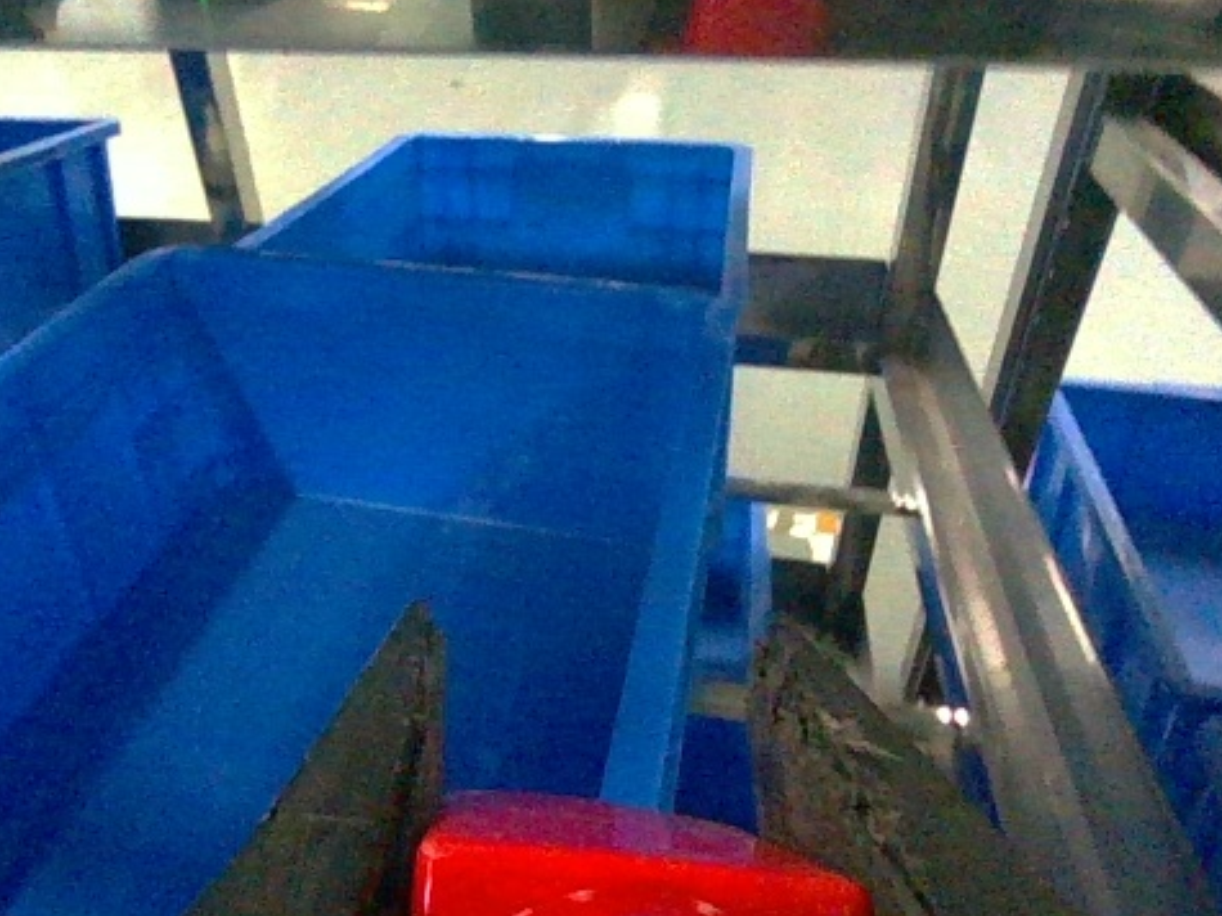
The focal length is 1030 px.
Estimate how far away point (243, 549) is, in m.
0.610
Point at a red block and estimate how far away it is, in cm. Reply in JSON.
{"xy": [639, 899], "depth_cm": 7.1}
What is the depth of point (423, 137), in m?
0.985
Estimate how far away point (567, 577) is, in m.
0.582
